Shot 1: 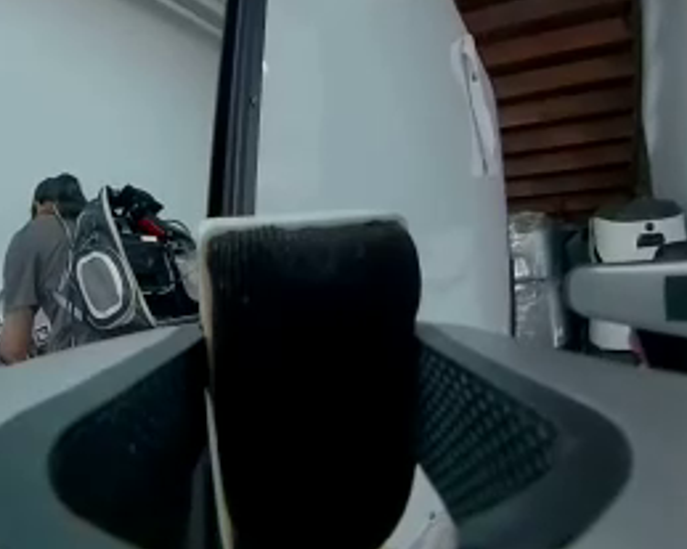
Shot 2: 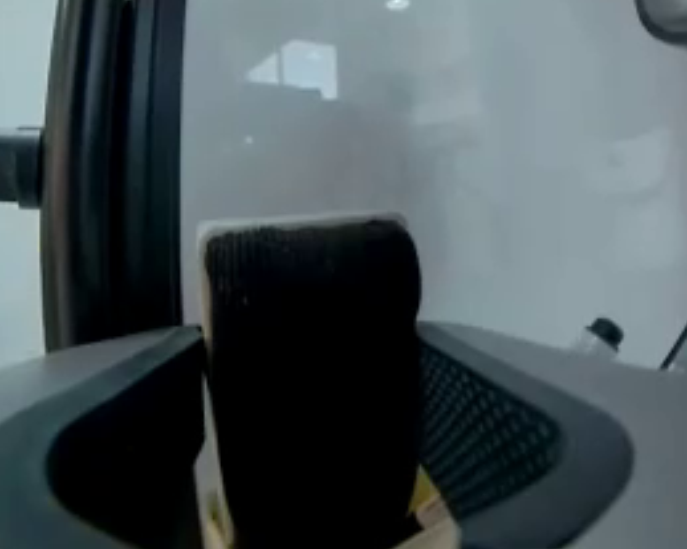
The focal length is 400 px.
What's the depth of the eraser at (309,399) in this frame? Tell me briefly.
I'd say 10.9 cm.

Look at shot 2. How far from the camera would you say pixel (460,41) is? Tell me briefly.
Roughly 19.0 cm.

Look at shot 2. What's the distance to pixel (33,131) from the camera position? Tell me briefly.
Close to 8.4 cm.

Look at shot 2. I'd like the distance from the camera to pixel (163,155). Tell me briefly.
10.7 cm, roughly.

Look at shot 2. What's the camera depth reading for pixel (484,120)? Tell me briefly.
Looks like 20.7 cm.

